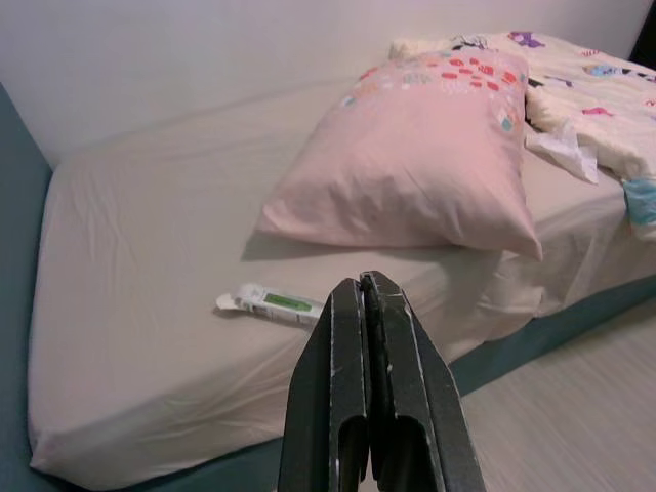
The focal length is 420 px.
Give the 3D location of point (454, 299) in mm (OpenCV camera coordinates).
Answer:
(206, 90, 700)

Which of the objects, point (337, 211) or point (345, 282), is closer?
point (345, 282)

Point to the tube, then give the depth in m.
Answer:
(269, 302), 0.645 m

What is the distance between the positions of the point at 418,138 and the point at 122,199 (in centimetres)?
66.2

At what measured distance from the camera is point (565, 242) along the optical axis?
743 mm

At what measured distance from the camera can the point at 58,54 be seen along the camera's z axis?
0.99 metres

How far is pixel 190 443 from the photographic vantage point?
0.64 meters

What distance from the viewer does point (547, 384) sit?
0.98m

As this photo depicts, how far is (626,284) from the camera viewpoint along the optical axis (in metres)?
0.99

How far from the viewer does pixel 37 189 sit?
88.6 cm

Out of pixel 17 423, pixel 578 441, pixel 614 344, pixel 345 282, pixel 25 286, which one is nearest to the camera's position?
pixel 345 282

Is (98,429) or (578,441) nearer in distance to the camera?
(98,429)

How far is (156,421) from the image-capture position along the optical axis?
0.59 meters

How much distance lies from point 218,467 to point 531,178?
2.494 feet

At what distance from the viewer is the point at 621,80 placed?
3.812ft

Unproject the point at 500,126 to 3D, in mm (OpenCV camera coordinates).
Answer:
(292, -205, 719)

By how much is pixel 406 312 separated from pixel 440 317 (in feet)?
2.16

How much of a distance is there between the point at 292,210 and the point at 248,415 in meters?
0.33
